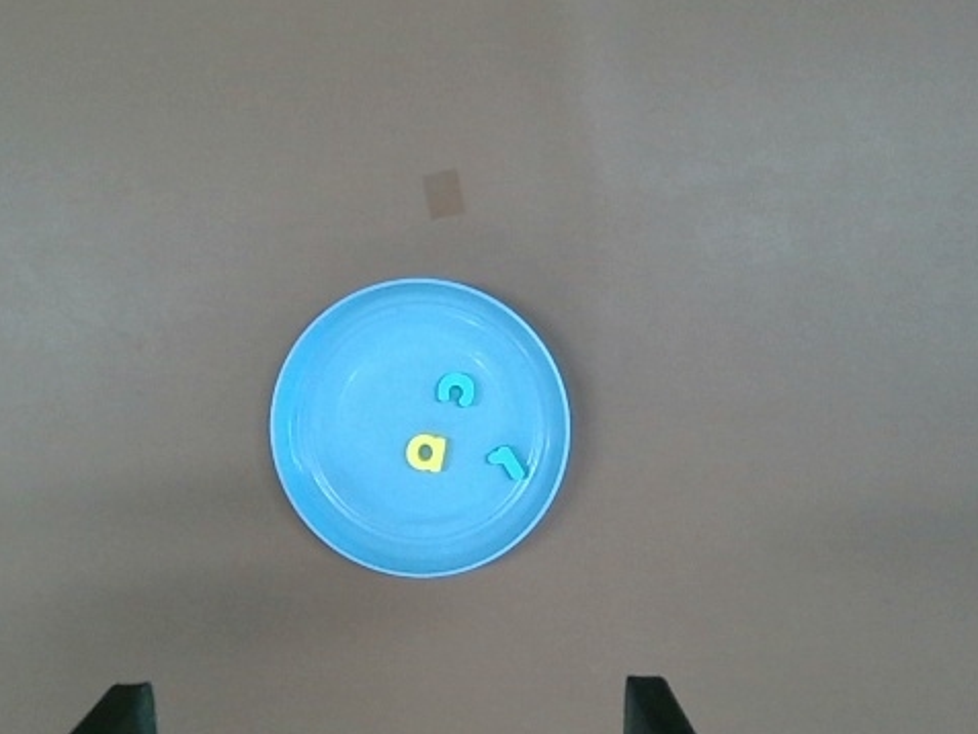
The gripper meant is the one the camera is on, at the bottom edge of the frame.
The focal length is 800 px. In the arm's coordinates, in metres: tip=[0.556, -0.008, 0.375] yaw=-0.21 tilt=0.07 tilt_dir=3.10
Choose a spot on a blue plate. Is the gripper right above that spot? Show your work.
Blue plate: at (419, 411)
Spot straight below the gripper: (469, 434)
Error right in the image ~ -0.034 m
Error up in the image ~ 0.015 m
Image right, in the arm's axes = (cos(yaw), sin(yaw)) = (cos(-0.21), sin(-0.21)) = (0.978, -0.208)
Image up, in the arm's axes = (-sin(yaw), cos(yaw)) = (0.208, 0.978)
Move = error right * image right + error up * image up = -0.034 * (0.978, -0.208) + 0.015 * (0.208, 0.978) = (-0.030, 0.022) m
Target = tip + move = (0.556, -0.008) + (-0.030, 0.022) = (0.526, 0.014) m
Length of the move = sqrt((-0.030)**2 + 0.022**2) = 0.037 m
Lined up (within 0.02 m)? 0.037 >= 0.02, so no
